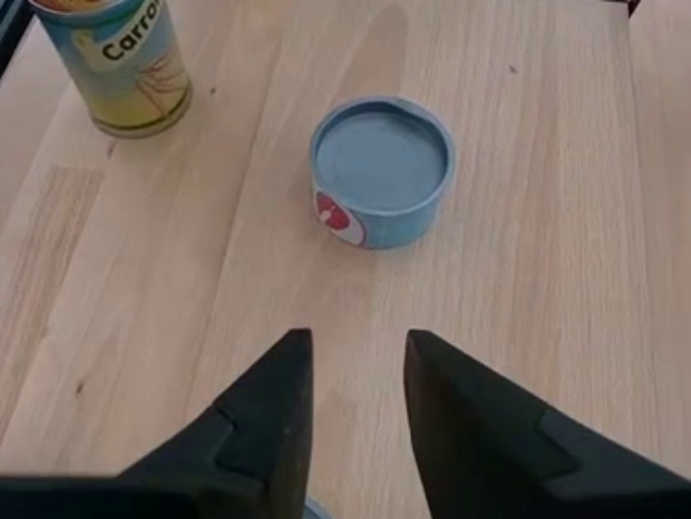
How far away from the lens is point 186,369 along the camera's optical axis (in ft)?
0.981

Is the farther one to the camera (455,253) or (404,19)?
(404,19)

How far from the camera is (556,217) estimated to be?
297mm

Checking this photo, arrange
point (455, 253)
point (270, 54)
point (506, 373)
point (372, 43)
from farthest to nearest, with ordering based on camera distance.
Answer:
point (270, 54) → point (372, 43) → point (455, 253) → point (506, 373)

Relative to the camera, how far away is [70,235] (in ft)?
1.084

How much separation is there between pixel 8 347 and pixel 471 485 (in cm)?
29.7

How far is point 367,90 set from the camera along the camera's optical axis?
0.326 meters

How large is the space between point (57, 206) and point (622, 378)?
30.9 cm

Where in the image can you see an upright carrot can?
(105, 35)

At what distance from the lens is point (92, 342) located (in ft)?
0.997

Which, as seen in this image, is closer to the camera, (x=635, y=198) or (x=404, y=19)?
(x=635, y=198)

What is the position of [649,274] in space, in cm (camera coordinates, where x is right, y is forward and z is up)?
(16.5, 33.5, -0.8)

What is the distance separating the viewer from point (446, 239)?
28.9cm

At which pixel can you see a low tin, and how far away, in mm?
(383, 167), 274 mm

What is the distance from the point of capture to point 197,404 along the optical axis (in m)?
0.250

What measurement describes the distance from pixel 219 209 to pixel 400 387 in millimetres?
153

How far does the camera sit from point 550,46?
13.48 inches

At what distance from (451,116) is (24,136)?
0.260 meters

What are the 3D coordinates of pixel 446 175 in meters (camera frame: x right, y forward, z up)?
(0.043, 0.264, 0.037)
